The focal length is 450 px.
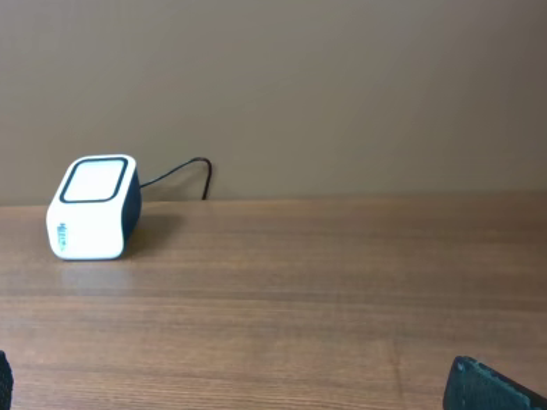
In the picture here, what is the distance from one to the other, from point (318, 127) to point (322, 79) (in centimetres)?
6.0

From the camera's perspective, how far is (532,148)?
0.597 m

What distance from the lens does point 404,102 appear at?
57.9cm

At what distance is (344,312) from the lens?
40.5cm

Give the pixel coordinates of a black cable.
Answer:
(209,174)

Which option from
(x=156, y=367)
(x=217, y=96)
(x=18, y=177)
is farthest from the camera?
(x=18, y=177)

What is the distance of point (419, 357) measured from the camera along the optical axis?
352mm

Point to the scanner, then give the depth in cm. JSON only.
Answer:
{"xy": [92, 209], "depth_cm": 48.8}

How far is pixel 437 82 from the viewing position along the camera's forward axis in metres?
0.567

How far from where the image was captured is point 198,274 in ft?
1.536

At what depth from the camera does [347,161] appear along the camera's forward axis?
617 mm

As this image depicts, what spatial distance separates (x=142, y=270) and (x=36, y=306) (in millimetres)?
112

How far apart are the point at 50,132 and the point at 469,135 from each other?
564 millimetres

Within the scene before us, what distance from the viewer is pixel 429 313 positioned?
0.400 meters

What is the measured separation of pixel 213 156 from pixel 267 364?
343 millimetres

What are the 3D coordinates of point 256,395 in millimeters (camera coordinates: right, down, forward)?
(-12, 137, 322)

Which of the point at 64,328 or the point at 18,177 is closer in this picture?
the point at 64,328

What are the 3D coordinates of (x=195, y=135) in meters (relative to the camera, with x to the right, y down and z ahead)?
(-0.107, -0.095, 0.610)

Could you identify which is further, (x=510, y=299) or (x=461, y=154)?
(x=461, y=154)
